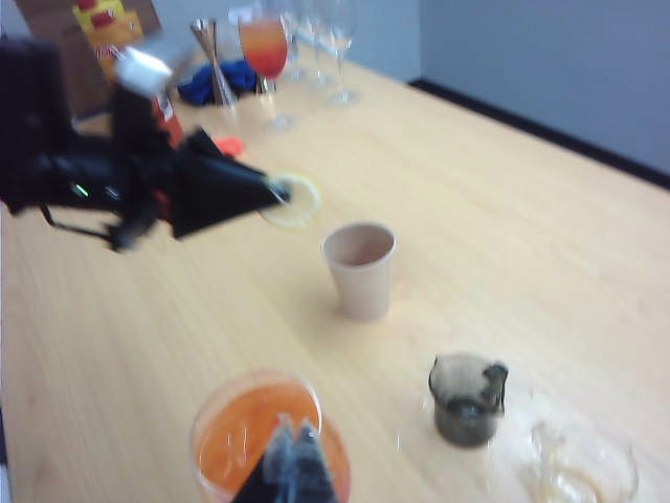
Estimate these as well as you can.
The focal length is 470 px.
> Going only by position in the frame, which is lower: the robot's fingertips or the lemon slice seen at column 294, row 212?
the robot's fingertips
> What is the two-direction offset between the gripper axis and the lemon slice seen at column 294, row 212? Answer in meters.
left: 0.030, then down: 0.077
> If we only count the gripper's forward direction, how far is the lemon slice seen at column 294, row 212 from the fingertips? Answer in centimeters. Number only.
24.9
